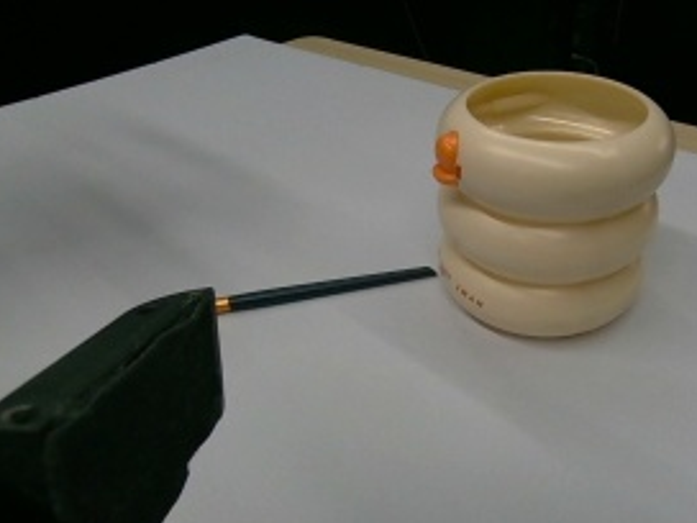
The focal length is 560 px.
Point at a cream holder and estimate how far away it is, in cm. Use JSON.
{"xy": [570, 275], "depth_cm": 23.4}
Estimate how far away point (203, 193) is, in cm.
38.5
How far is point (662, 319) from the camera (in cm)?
27.2
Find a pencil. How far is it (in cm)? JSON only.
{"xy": [270, 296], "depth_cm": 29.0}
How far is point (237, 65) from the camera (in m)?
0.601
